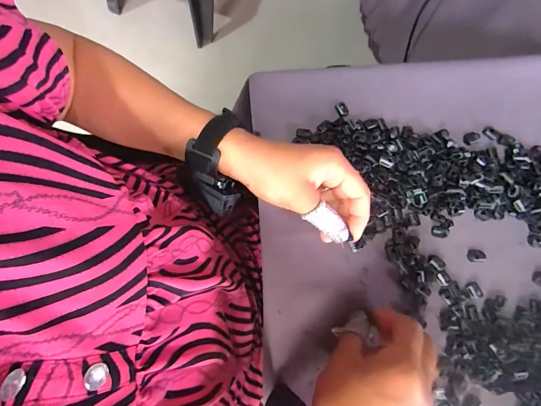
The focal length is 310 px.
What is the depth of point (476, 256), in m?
0.325
